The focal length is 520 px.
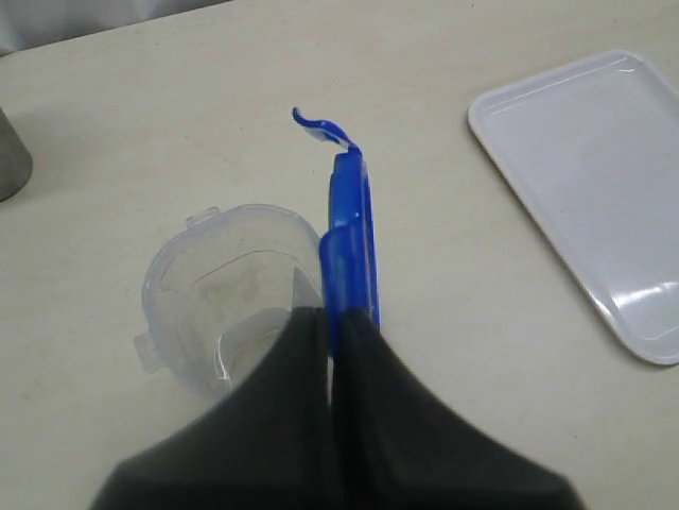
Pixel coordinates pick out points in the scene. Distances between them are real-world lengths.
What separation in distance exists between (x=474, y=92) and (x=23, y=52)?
1.397 feet

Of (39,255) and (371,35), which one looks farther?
(371,35)

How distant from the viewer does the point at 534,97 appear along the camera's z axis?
1.579ft

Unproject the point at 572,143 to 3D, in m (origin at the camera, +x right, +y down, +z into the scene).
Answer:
(0.203, -0.075, 0.456)

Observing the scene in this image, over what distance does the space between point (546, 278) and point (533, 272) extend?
11 mm

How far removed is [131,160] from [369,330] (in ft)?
1.271

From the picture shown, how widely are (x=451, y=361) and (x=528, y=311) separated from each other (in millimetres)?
71

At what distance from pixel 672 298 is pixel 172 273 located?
358mm

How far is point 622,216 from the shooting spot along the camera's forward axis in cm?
42.2

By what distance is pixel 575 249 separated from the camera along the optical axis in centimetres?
40.7

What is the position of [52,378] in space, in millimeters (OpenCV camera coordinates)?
(-192, 99, 355)

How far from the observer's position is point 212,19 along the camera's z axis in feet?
1.722

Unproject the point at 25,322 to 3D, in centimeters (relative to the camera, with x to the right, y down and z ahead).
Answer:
(-22.1, 6.5, 37.4)

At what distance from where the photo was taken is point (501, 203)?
428 mm

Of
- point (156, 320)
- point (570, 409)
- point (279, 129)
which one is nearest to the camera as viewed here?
point (156, 320)

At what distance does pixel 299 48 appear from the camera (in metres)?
0.509

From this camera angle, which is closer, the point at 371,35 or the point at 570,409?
the point at 570,409

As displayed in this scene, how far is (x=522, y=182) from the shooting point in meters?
0.435

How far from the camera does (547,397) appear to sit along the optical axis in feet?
1.165

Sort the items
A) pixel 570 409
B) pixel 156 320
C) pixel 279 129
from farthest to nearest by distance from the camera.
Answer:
pixel 279 129 > pixel 570 409 > pixel 156 320

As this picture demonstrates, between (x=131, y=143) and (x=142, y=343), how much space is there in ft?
0.587

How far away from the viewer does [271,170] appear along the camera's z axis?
1.445ft

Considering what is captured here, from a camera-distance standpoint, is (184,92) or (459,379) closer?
(459,379)
